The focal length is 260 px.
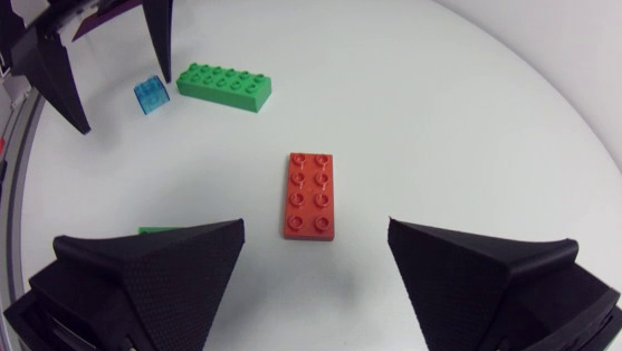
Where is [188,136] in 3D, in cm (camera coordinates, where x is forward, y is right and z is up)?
(20.2, -10.7, 3.2)

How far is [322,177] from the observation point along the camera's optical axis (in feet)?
0.575

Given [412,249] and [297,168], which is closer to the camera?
[412,249]

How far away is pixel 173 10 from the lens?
379 mm

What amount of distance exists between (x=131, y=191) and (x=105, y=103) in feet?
0.511

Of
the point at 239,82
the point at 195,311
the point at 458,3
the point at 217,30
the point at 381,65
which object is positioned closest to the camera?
the point at 195,311

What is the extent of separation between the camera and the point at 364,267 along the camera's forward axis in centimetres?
15.2

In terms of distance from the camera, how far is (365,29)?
0.328 m

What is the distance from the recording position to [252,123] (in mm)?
213

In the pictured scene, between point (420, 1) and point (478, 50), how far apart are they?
0.228 m

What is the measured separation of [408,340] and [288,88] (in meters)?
0.234

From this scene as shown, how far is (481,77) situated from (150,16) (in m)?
0.392

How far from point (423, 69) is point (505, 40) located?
376mm

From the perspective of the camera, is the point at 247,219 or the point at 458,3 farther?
the point at 458,3

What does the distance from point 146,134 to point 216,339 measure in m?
0.185

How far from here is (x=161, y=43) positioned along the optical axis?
119 mm

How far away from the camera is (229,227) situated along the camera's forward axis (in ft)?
0.316

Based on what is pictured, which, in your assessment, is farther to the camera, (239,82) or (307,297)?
(239,82)

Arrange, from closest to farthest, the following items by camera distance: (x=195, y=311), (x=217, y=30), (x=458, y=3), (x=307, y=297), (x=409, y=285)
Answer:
(x=195, y=311), (x=409, y=285), (x=307, y=297), (x=217, y=30), (x=458, y=3)

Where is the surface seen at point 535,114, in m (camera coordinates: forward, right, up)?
(0.258, 0.332, 0.084)

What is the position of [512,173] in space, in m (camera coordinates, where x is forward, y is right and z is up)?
(0.197, 0.202, -0.002)

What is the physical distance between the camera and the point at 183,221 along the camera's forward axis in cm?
16.2

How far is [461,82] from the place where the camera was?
273mm
